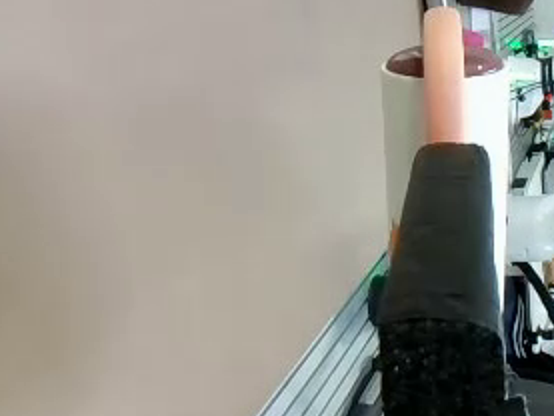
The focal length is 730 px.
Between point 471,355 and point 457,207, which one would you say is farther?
point 457,207

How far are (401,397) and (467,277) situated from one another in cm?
2.2

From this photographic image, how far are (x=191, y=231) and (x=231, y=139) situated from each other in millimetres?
73

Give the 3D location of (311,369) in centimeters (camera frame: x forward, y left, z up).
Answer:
(86.5, -3.9, -19.5)

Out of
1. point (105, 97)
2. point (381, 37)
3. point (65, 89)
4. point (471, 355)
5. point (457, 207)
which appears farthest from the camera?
point (381, 37)

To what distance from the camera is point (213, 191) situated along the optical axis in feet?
1.450

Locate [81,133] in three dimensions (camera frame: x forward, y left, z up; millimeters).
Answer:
(338, 94, 36)

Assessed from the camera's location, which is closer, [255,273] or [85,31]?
[85,31]

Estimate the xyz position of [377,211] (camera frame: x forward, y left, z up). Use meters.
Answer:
(0.693, -0.096, -0.003)

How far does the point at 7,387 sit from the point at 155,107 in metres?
0.171

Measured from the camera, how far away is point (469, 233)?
0.404ft

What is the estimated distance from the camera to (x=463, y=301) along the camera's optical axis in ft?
0.347

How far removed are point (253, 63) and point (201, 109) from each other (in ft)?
0.233

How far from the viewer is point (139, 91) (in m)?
0.376

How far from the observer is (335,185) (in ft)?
1.980

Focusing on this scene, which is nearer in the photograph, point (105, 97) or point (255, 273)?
point (105, 97)

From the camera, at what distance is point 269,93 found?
1.650 ft

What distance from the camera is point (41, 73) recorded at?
1.032 feet

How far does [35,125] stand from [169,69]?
0.355 feet

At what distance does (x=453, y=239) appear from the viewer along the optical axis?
0.121 metres

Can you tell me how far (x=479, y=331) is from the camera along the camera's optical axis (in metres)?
0.101

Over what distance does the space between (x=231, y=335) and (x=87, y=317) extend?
0.134 meters

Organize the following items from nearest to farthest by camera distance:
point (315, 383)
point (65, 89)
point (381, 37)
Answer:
1. point (65, 89)
2. point (381, 37)
3. point (315, 383)
